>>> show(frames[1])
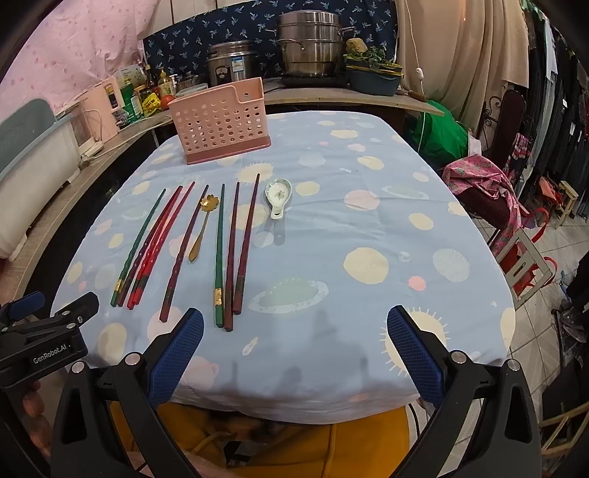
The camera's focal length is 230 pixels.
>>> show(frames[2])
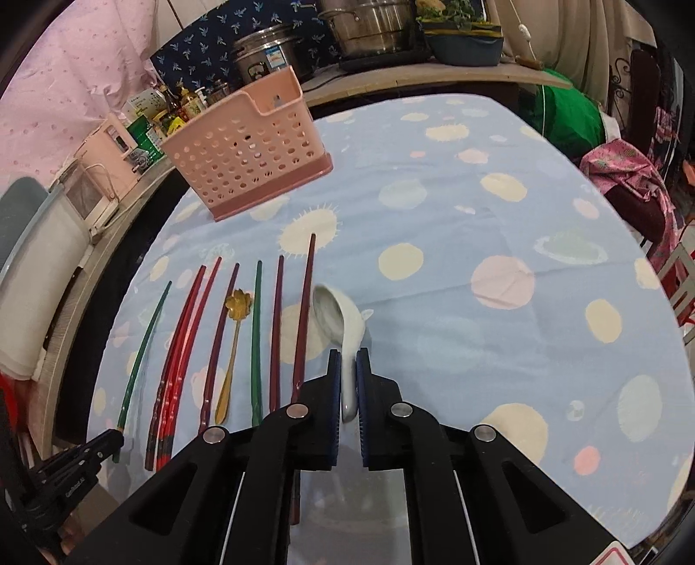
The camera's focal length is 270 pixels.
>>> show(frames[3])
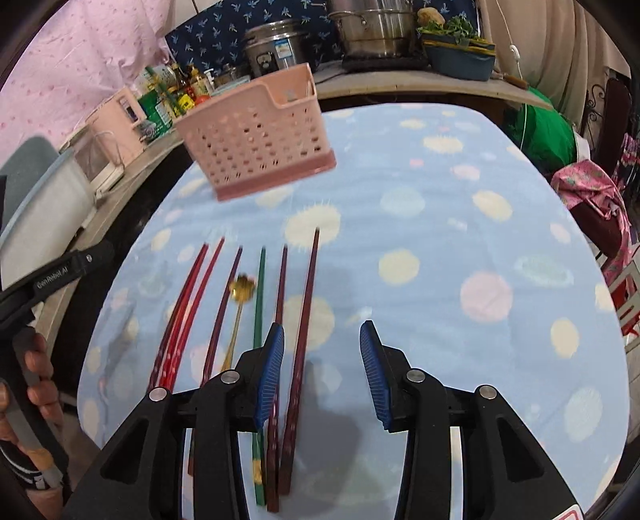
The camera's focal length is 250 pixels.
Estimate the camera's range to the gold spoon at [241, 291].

22.4 centimetres.

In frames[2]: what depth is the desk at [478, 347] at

Close to 15.1 centimetres.

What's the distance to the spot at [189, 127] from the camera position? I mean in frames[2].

Close to 22.7 centimetres.

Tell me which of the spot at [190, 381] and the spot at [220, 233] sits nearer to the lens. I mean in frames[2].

That would be the spot at [190, 381].

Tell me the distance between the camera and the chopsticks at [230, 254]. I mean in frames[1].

Roughly 25.1 centimetres.

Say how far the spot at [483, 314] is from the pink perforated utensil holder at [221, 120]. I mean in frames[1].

Best guess: 50.5 centimetres.

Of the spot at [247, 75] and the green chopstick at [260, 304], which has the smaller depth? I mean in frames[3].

That's the green chopstick at [260, 304].

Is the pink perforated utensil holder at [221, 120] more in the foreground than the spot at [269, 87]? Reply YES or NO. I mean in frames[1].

YES

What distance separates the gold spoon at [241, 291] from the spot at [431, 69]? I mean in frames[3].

The distance is about 84.4 centimetres.

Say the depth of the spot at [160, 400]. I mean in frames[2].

Close to 19.9 centimetres.

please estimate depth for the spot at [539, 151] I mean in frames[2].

About 23.9 centimetres from the camera.

